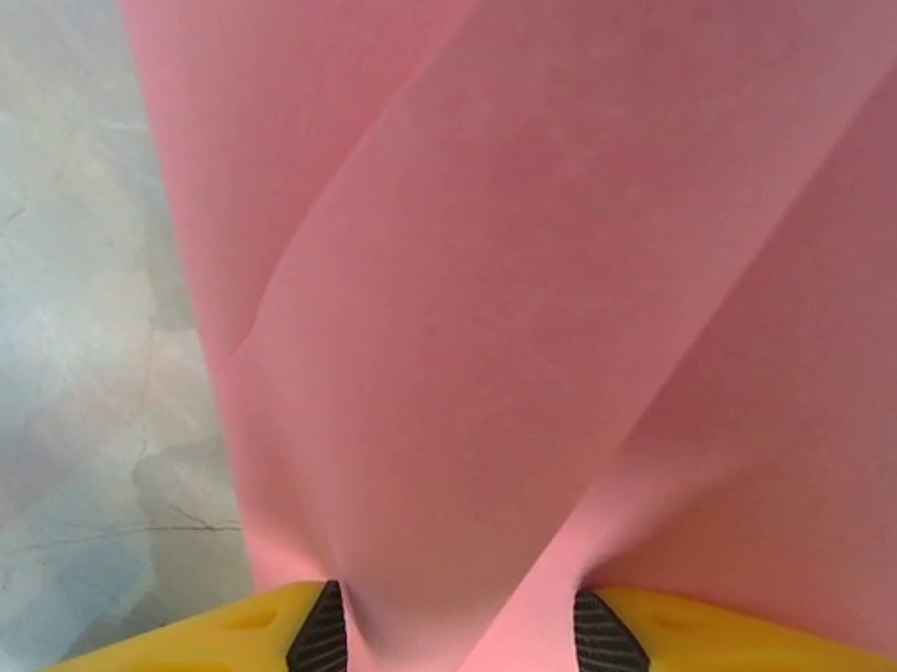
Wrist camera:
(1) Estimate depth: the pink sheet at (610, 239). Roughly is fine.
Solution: 63 mm
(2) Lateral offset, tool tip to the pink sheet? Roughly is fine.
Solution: 12 mm to the right
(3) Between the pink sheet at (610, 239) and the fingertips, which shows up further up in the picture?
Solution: the pink sheet at (610, 239)
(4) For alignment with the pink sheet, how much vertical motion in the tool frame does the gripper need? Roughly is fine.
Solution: 53 mm up
